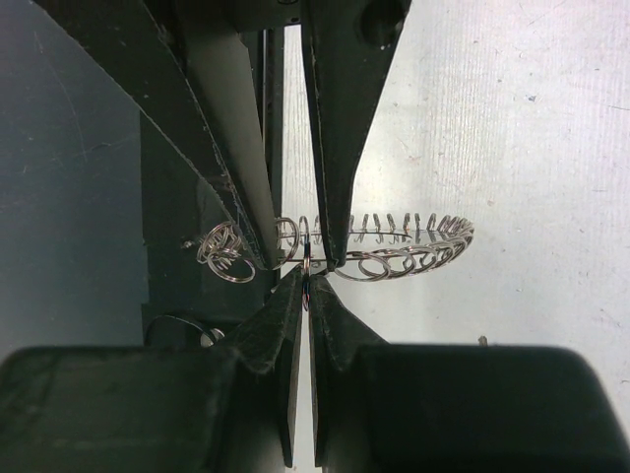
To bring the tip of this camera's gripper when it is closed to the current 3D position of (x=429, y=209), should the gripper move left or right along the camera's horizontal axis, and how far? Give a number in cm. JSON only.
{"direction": "right", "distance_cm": 10.9}

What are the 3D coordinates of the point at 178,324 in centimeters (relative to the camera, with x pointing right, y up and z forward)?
(-14.6, -9.7, 42.1)

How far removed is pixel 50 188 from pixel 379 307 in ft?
1.302

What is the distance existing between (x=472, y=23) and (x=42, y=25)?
1.489ft

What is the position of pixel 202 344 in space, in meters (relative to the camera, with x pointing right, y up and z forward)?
(-0.116, -0.114, 0.405)

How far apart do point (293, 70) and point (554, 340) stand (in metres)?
0.344

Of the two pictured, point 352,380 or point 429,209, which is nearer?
point 352,380

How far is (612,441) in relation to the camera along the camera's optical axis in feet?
0.095

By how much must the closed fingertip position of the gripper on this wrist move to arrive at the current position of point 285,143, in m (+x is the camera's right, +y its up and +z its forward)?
(-0.024, 0.109, 0.231)

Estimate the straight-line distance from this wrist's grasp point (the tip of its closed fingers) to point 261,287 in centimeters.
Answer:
25.8

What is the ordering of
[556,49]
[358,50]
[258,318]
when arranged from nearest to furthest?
[358,50] → [258,318] → [556,49]

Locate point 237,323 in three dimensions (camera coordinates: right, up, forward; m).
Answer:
(-0.079, -0.093, 0.408)

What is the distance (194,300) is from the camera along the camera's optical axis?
16.39 inches

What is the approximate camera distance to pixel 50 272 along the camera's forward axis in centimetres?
45.9

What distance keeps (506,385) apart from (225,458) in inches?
1.10

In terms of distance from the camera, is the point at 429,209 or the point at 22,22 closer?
the point at 429,209

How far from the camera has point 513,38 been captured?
32.5cm

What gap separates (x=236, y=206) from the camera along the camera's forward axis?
108mm

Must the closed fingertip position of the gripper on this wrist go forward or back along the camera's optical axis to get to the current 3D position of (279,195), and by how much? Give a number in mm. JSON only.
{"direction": "forward", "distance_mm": 238}

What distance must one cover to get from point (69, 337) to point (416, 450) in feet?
1.766

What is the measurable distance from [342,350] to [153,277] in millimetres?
394

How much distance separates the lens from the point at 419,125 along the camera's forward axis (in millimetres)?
349

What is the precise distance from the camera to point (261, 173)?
0.124 metres

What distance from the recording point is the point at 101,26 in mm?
68

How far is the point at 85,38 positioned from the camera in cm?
7.0

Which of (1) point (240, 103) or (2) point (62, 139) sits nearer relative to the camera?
(1) point (240, 103)

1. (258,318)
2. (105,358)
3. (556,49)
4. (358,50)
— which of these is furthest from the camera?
(556,49)
